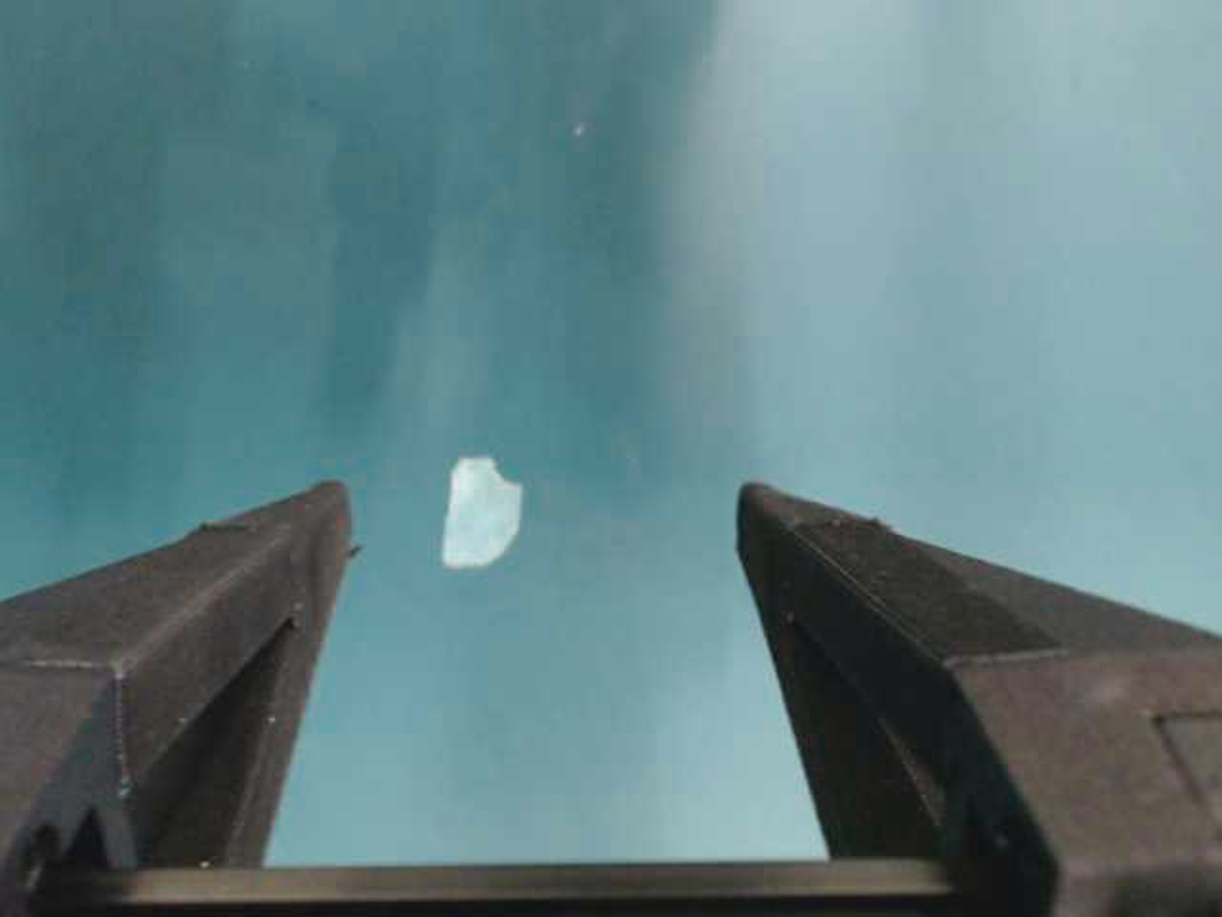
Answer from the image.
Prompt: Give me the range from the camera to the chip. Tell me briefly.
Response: 18.9 centimetres, roughly.

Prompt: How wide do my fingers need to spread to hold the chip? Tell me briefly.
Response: Just about 1.2 centimetres.

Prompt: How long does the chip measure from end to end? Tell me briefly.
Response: Estimated 1.7 centimetres.

